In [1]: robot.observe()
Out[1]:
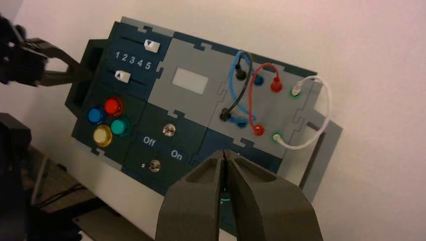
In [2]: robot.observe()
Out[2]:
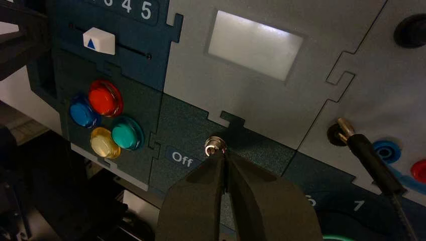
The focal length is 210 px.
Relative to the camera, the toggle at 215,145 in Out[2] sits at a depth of 15 centimetres.
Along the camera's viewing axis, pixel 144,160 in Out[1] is 30 centimetres out.
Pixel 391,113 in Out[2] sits 11 centimetres from the camera.
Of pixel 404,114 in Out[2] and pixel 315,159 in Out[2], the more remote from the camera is pixel 315,159 in Out[2].
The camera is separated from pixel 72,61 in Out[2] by 17 centimetres.
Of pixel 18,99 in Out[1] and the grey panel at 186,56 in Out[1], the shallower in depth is the grey panel at 186,56 in Out[1].
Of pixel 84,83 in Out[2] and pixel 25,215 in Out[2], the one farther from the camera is pixel 25,215 in Out[2].
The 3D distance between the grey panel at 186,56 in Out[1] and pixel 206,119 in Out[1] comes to 9 centimetres.
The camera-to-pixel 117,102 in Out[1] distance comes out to 31 centimetres.
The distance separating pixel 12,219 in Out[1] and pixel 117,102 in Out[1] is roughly 24 centimetres.
